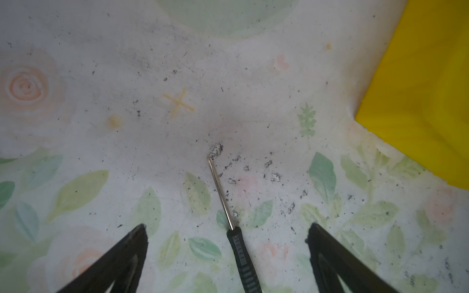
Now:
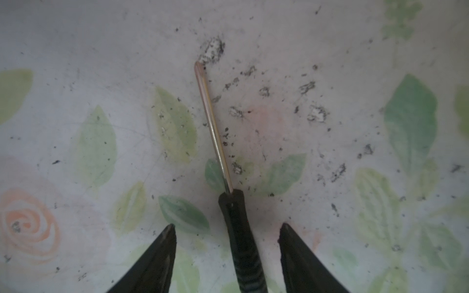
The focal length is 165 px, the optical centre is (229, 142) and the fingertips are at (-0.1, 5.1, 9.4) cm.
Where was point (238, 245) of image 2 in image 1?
[241, 261]
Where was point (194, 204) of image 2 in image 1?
[210, 240]
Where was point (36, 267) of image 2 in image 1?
out of view
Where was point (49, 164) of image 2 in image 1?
[115, 228]
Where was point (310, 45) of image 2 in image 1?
[267, 142]
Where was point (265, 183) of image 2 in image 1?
[252, 220]
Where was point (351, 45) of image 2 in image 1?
[286, 140]
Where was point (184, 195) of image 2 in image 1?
[204, 235]
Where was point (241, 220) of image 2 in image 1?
[241, 245]
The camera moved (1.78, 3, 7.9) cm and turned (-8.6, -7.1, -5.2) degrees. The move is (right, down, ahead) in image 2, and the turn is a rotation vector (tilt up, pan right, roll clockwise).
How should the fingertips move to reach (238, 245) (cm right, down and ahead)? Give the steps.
In image 1: (241, 261)
Lens distortion: small, but non-square pixels can throw off triangulation
Estimated depth ≈ 10.1 cm
Right of the camera ≈ 0.5 cm
Down from the camera ≈ 5.9 cm
From the fingertips = (right, down, depth) - fingertips = (0.5, 5.9, 10.1) - (-0.1, 5.1, 9.4) = (0.6, 0.8, 0.7) cm
Would closing now pinch that exact spot? maybe
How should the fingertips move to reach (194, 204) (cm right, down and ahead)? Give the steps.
In image 1: (210, 240)
Lens distortion: small
Without the rotation = (210, 240) rotated by (8.6, 7.1, 5.2) degrees = (224, 207)
Disparity in x = 224 - 194 = 30 px
Pixels from centre = 224 - 229 = -5 px
Depth = (focal length * move right - pixels from centre * move ahead) / disparity = (165 * 1.78 - (-5) * 7.9) / 30 = (293.7 - (-39.5)) / 30 = 333.2 / 30 = 11.1 cm
Right of the camera ≈ -2.4 cm
Down from the camera ≈ 3.9 cm
From the fingertips = (right, down, depth) - fingertips = (-2.4, 3.9, 11.1) - (-0.1, 5.1, 9.4) = (-2.3, -1.2, 1.7) cm
Would closing now pinch that exact spot? no
